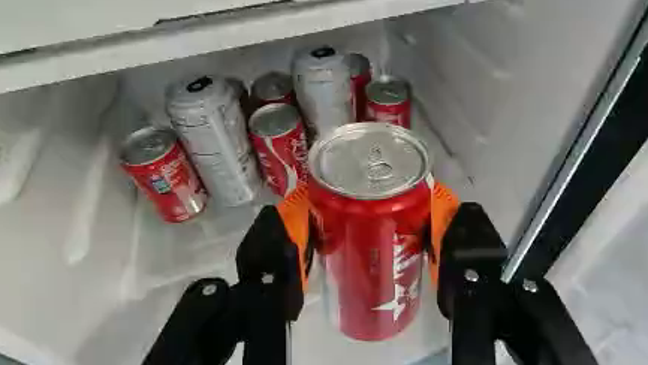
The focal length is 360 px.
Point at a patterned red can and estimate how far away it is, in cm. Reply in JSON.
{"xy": [277, 135], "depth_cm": 37.0}
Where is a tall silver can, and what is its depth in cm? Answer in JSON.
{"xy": [204, 112], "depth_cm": 32.9}
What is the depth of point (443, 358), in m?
0.64
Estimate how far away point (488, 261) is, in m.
0.13
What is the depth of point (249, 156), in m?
0.39
